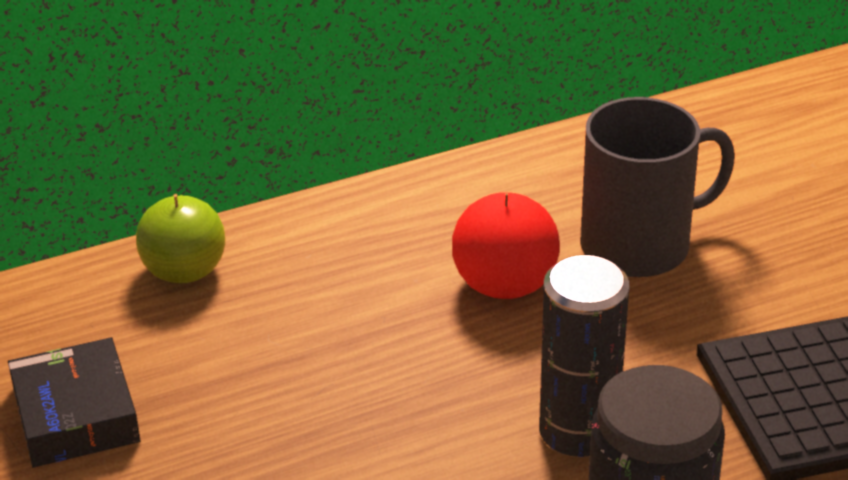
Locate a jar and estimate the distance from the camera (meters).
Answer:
[657, 427], 1.048 meters

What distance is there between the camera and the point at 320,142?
1871mm

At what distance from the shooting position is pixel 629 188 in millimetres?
1305

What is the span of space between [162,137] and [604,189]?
610mm

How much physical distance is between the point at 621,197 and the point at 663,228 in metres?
0.042

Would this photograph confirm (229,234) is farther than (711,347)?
Yes

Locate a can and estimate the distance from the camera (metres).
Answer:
(579, 347), 1.143 metres

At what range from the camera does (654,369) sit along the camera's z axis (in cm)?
108.7

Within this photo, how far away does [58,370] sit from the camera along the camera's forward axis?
124.2 centimetres

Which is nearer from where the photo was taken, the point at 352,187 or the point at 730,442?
the point at 730,442

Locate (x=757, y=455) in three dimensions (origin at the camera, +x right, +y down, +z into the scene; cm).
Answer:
(21.7, 14.0, 119.5)

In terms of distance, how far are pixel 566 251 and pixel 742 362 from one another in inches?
7.20

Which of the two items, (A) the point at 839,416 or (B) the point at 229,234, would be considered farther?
(B) the point at 229,234

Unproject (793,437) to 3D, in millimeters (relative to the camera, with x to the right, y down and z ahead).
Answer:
(240, 128, 1196)

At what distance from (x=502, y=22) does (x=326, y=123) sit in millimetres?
208

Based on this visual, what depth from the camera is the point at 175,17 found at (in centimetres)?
171.6

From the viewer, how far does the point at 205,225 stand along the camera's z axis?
4.348ft

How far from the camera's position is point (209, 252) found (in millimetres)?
1327

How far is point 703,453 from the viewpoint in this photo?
1.053 metres
